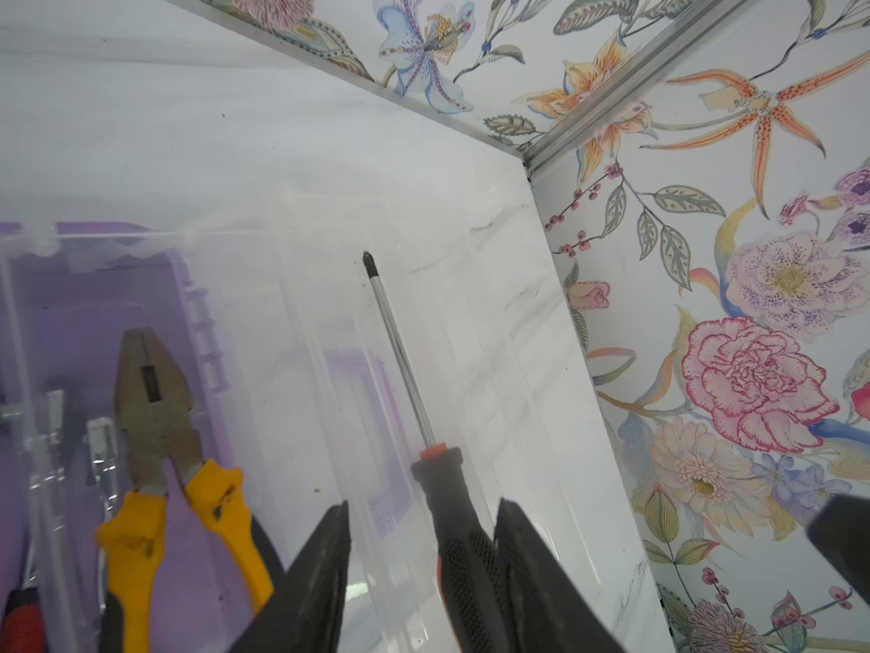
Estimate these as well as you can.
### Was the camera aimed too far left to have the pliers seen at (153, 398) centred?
no

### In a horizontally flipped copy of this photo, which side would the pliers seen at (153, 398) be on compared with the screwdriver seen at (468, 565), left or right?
right

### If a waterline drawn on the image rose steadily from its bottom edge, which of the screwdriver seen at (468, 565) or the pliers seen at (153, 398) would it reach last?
the pliers

